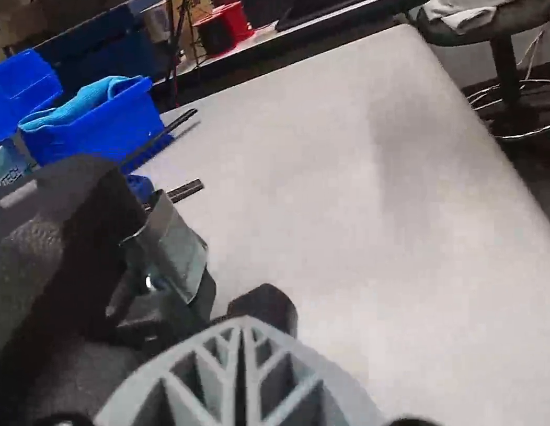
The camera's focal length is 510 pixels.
Measured from the camera, the farther of the surface at (281,125) and the surface at (231,204) is the surface at (281,125).
Measured from the camera, the farther of the surface at (443,3) and the surface at (431,250) is the surface at (443,3).
Measured from the camera, the farther of the surface at (221,133) and the surface at (440,345) is the surface at (221,133).
The distance between the lens and the surface at (499,233) is 24.2 cm.
From the surface at (431,250) to the surface at (221,133) it is 32.1 cm.
